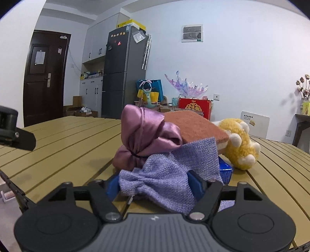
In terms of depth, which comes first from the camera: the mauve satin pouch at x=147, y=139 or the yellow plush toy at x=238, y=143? the mauve satin pouch
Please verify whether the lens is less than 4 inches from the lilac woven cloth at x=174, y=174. no
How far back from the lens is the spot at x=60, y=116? approx. 281.6 centimetres
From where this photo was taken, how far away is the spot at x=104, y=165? approx. 21.4 centimetres
